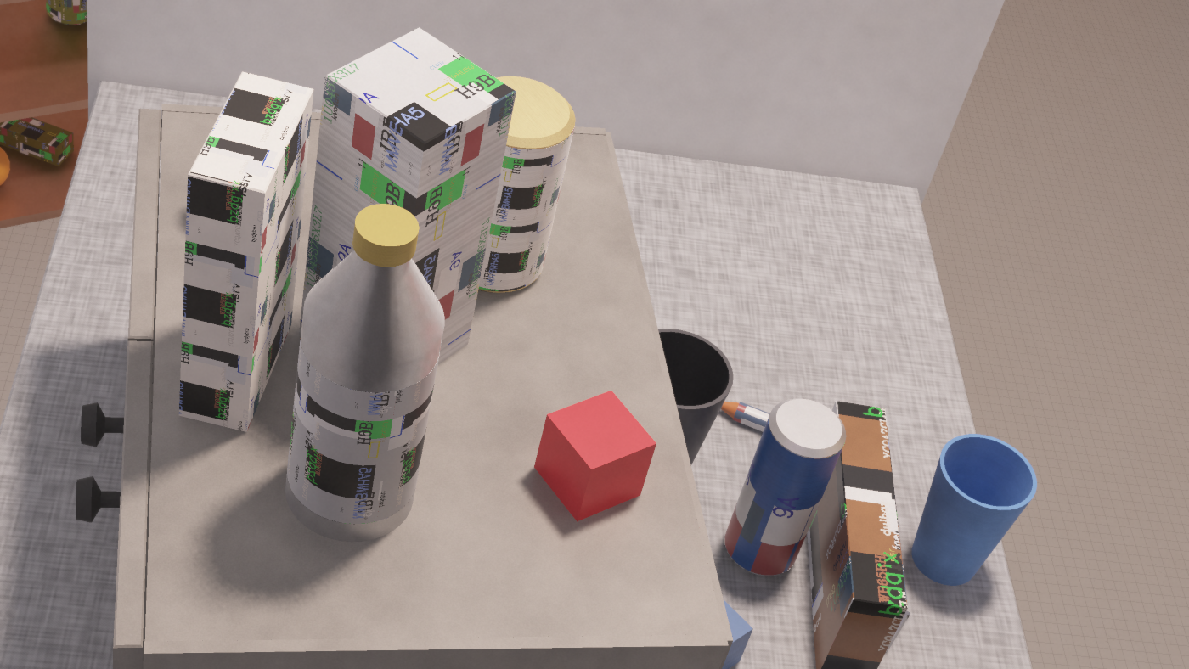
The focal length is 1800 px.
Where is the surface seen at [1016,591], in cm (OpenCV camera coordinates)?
(57.1, 34.8, 243.3)

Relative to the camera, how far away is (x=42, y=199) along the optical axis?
2.605 metres

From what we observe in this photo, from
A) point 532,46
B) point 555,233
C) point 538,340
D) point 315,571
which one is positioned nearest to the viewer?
point 315,571

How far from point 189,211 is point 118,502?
258mm

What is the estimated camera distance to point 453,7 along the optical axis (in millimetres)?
1480

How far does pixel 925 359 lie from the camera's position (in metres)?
1.460

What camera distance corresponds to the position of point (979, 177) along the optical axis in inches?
121.94

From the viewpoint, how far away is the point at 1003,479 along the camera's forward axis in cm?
127.4

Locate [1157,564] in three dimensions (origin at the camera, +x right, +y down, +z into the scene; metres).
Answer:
(0.789, 0.322, 2.518)

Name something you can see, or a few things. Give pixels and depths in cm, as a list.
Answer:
- box (242, 249): 89.7 cm

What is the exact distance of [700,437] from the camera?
4.114ft

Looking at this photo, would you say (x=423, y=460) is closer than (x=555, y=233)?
Yes

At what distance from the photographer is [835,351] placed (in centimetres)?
144.7

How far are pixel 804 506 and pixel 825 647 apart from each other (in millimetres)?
95

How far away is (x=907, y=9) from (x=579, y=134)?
396 mm

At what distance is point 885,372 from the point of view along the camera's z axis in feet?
4.726

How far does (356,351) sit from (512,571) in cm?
17.0

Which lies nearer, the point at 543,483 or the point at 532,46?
the point at 543,483
